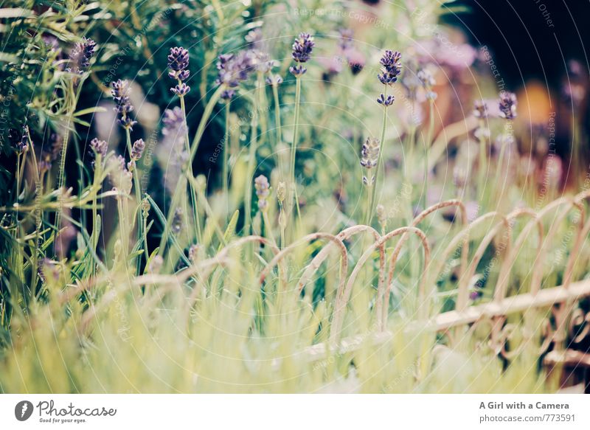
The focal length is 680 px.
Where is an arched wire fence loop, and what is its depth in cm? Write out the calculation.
Position in the image: (405, 239)
Edges: (377, 310), (462, 203)
Size in the image = sqrt((462 - 377)**2 + (310 - 203)**2) = 137 px
Actual size ~ 13.9 cm
Depth = focal length * actual size / size in the image = 680 * 13.9 / 137 = 69.0 cm
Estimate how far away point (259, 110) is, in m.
0.751
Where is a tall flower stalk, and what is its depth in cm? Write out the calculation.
Position in the image: (71, 101)
Edges: (58, 232), (83, 37)
Size in the image = sqrt((83 - 58)**2 + (232 - 37)**2) = 197 px
Actual size ~ 20.0 cm
Depth = focal length * actual size / size in the image = 680 * 20.0 / 197 = 69.0 cm
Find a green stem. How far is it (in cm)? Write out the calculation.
Position in the image: (190, 162)
Edges: (158, 254), (220, 85)
Size in the image = sqrt((220 - 158)**2 + (254 - 85)**2) = 180 px
Actual size ~ 18.6 cm
Depth = focal length * actual size / size in the image = 680 * 18.6 / 180 = 70.3 cm
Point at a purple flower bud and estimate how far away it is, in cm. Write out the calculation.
Position in the image: (122, 103)
Edges: (118, 80), (129, 129)
Size in the image = sqrt((129 - 118)**2 + (129 - 80)**2) = 50 px
Actual size ~ 5.1 cm
Depth = focal length * actual size / size in the image = 680 * 5.1 / 50 = 69.4 cm
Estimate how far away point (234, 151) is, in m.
0.751
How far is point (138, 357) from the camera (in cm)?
65.7
